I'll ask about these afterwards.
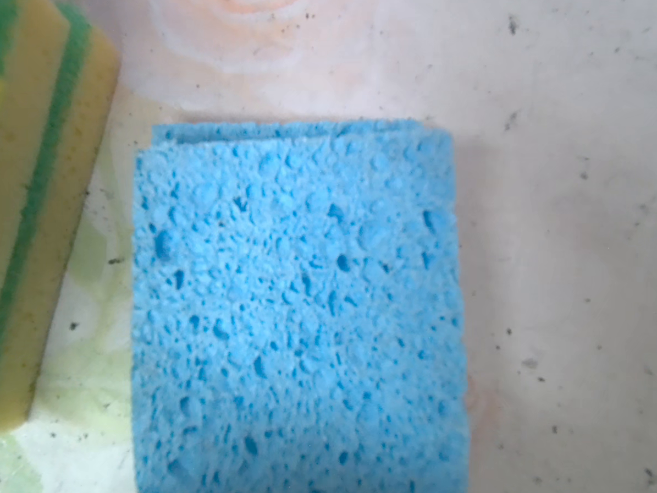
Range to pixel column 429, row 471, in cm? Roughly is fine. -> 7 centimetres
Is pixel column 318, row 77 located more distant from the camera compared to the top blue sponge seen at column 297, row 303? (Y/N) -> Y
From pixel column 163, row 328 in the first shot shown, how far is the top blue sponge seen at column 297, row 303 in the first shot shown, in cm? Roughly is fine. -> 3 centimetres
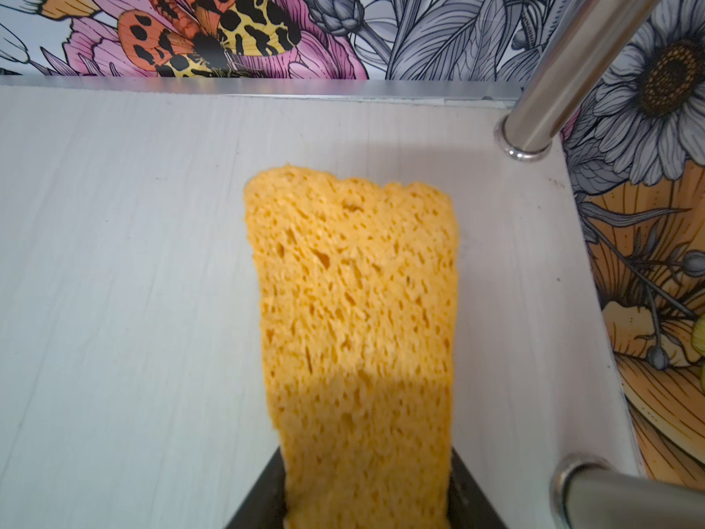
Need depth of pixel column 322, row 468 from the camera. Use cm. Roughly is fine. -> 7 centimetres
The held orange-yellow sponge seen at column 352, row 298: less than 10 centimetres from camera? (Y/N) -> Y
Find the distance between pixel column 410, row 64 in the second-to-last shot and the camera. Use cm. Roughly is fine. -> 13 centimetres
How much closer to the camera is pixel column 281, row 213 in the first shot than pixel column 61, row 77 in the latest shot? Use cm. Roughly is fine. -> 21 centimetres
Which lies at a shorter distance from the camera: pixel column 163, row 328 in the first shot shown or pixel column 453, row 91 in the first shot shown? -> pixel column 163, row 328 in the first shot shown
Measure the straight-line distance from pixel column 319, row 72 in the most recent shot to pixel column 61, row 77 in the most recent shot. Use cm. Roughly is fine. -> 24 centimetres
